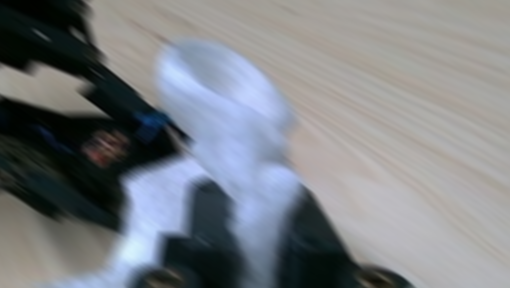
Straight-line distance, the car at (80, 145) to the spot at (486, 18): 0.247 m.
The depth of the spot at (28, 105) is 0.195 m.
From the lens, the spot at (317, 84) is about 0.268 m away.
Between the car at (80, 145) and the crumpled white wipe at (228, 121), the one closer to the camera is the crumpled white wipe.
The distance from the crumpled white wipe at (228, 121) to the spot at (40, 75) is 0.312 m.
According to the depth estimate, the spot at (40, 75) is 0.349 m from the camera.
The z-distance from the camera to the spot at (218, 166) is 0.093 m.
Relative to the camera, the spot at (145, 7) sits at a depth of 0.400 m.
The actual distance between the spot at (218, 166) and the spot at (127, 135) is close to 0.091 m.
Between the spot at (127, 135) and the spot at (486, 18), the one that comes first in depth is the spot at (127, 135).
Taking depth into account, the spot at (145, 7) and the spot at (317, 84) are 0.212 m apart.
